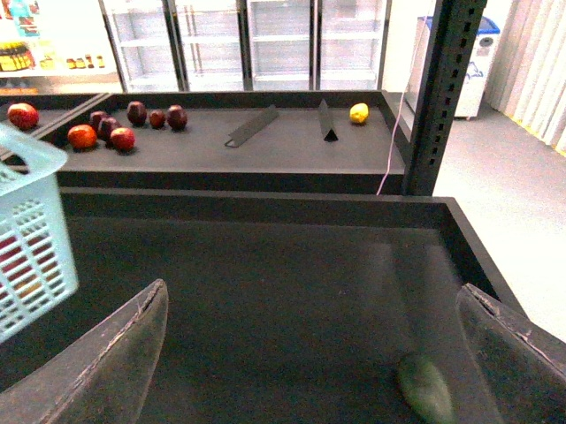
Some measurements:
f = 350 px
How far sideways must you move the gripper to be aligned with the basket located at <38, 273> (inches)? 11.1 left
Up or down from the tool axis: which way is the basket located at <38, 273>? down
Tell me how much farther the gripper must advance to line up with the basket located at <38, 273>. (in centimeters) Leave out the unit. 22.9
